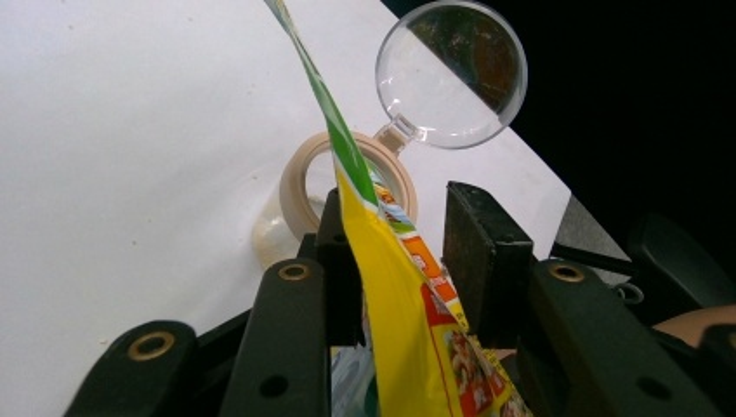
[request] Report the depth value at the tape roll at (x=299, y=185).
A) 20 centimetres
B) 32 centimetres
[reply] A) 20 centimetres
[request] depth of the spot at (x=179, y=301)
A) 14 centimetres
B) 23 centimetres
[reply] B) 23 centimetres
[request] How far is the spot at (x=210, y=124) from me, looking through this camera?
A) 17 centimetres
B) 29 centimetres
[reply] B) 29 centimetres
